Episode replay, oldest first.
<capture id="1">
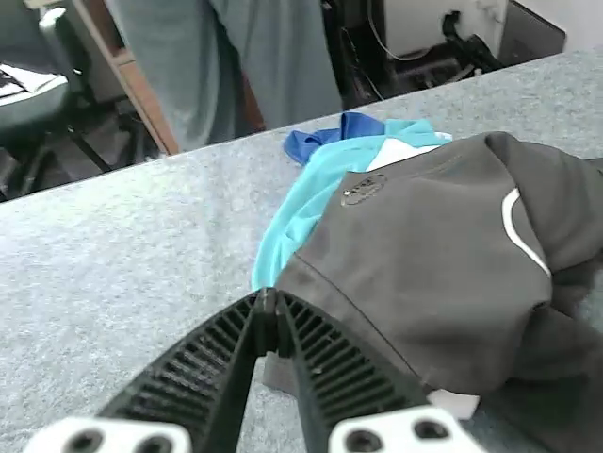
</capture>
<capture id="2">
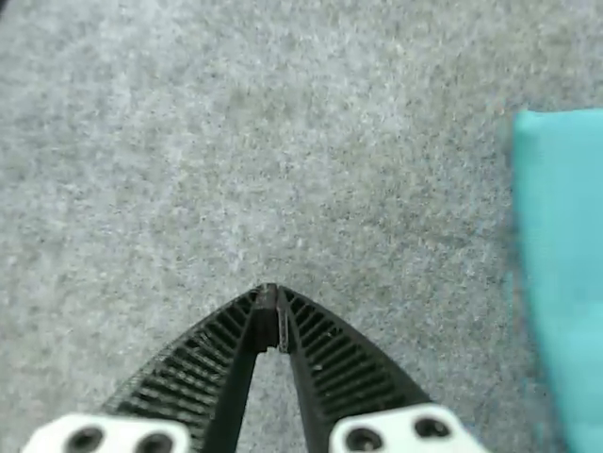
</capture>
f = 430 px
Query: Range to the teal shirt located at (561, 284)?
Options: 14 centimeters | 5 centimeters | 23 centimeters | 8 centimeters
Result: 14 centimeters
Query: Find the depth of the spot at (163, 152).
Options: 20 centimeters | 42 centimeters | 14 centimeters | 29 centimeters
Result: 14 centimeters
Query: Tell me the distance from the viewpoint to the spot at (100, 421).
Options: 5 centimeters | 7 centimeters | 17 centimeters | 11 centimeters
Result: 7 centimeters
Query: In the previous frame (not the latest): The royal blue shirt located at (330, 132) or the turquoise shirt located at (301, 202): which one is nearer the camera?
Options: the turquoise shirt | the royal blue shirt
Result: the turquoise shirt
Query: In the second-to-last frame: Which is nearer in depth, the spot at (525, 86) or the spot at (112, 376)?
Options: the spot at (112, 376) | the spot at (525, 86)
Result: the spot at (112, 376)
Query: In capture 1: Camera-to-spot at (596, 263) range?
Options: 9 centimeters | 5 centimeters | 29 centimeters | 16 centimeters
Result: 29 centimeters
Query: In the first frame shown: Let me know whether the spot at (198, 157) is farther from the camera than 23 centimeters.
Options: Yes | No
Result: Yes
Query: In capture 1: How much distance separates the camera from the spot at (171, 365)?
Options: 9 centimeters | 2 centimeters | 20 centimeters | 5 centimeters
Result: 9 centimeters
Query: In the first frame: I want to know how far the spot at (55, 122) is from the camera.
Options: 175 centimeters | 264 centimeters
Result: 175 centimeters
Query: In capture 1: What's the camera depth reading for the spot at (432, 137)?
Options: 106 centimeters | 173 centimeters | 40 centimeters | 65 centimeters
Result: 40 centimeters
